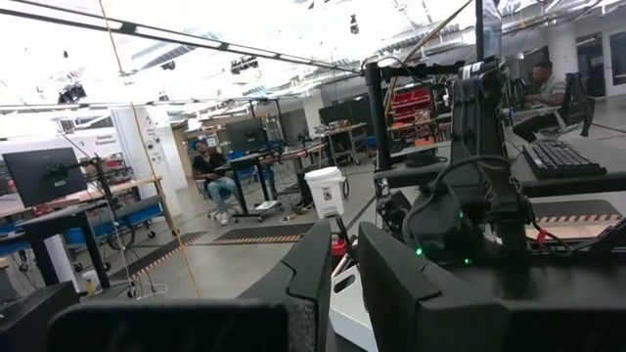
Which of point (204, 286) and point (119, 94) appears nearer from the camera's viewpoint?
point (204, 286)

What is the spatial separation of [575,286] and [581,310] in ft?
2.201

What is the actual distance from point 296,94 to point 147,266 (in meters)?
3.713

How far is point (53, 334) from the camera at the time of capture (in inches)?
1.39

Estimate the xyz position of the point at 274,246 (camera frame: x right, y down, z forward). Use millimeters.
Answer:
(-458, 751, 3504)

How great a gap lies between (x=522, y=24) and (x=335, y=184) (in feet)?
12.506

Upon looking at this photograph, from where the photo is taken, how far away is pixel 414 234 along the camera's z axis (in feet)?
1.437

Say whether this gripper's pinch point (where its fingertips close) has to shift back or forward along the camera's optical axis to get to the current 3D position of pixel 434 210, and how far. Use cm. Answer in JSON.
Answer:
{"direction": "forward", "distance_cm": 29.4}

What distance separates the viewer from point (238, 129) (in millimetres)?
4583

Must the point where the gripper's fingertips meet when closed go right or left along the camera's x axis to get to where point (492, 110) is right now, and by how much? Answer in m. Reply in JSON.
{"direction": "right", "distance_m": 0.263}

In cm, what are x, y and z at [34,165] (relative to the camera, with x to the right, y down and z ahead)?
(-222.6, -10.5, 248.0)

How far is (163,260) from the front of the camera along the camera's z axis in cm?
379.2

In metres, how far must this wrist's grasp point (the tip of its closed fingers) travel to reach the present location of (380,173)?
1.079

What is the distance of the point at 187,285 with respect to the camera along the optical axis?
3.010m

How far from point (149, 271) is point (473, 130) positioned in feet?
12.679

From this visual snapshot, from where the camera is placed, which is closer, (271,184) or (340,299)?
(340,299)

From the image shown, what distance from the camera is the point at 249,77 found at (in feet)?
18.521

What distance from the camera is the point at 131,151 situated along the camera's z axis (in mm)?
5007

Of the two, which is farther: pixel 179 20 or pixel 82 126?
pixel 82 126

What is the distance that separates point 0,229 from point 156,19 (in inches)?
104.89

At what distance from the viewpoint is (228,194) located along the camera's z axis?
4.947 m

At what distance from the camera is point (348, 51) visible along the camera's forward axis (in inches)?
217.74

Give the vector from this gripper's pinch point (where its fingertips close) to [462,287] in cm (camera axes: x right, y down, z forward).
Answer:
(1.8, 0.2, -4.8)

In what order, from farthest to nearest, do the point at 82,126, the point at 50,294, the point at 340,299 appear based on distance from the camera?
the point at 82,126
the point at 50,294
the point at 340,299

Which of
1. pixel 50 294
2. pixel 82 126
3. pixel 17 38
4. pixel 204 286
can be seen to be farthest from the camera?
pixel 82 126

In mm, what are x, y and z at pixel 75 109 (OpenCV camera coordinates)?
(-3683, -1073, 4808)

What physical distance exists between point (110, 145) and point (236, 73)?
2.365 m
